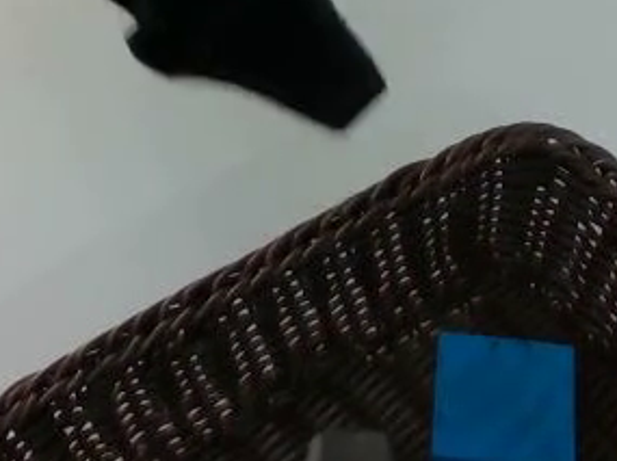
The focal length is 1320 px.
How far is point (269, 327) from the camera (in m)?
0.52
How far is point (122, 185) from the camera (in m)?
0.62
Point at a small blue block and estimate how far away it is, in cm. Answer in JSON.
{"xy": [505, 392], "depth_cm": 47.2}
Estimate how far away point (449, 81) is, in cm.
65.7
